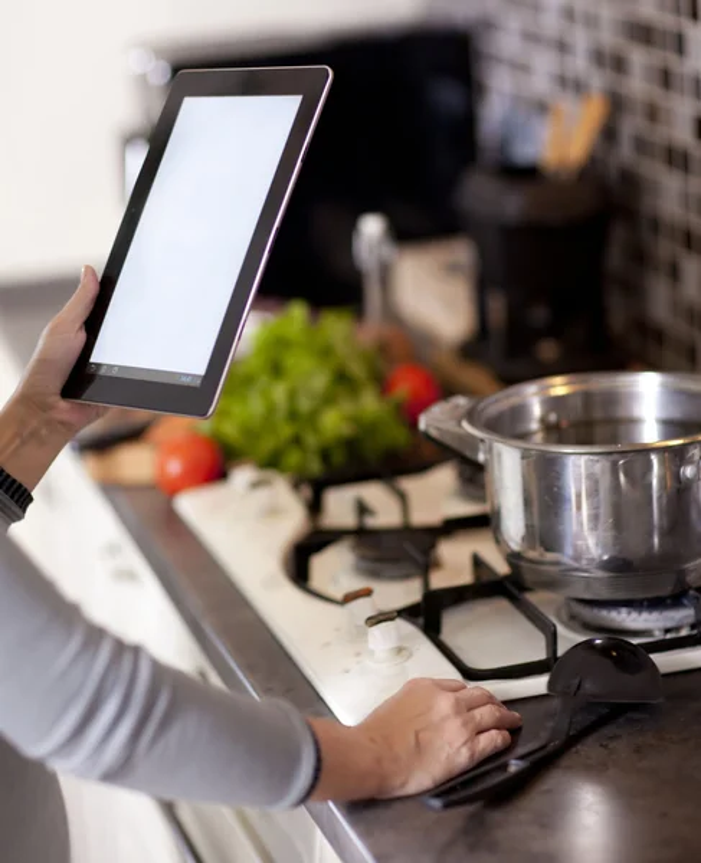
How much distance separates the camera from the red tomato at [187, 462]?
Around 6.8 ft
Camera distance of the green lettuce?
Around 6.9 ft
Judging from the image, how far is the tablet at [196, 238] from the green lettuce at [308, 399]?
Around 1.8 ft
